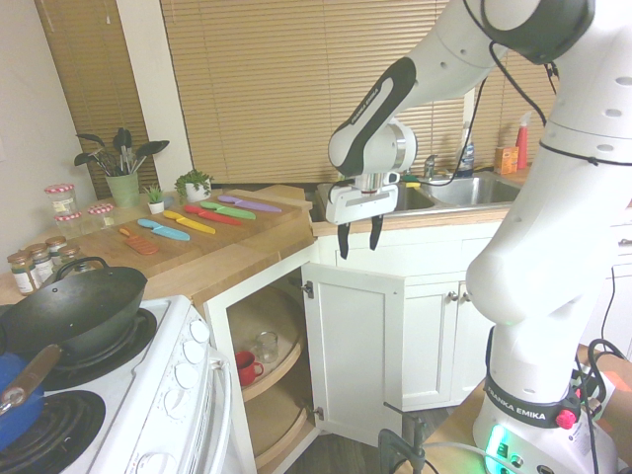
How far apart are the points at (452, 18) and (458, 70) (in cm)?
6.9
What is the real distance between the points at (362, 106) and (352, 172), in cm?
12.4
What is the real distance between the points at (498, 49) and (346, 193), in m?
0.411
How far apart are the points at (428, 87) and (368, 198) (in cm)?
35.3
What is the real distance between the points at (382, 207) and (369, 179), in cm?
11.1
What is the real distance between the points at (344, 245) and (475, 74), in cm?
47.8
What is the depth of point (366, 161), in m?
0.734
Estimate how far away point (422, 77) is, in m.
0.585
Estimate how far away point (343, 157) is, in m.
0.729
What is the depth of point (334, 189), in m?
0.857
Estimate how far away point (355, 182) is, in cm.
87.2
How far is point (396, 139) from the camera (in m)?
0.748
